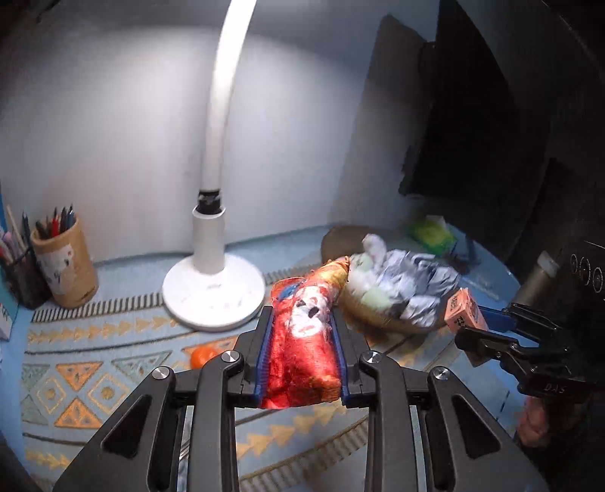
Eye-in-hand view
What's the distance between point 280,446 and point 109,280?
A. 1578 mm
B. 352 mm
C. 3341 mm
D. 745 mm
B

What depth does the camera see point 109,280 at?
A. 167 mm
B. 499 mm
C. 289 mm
C

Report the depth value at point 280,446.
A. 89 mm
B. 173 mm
B

